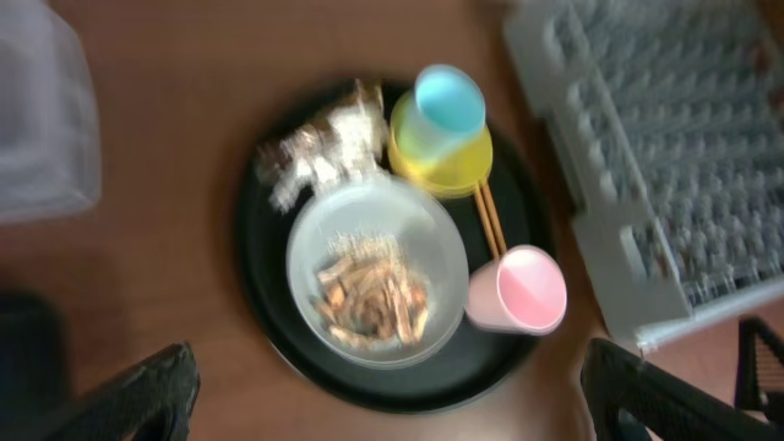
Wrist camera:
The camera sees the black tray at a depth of 38.2 cm.
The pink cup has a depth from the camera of 39.0 cm.
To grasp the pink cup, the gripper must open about 9.0 cm.
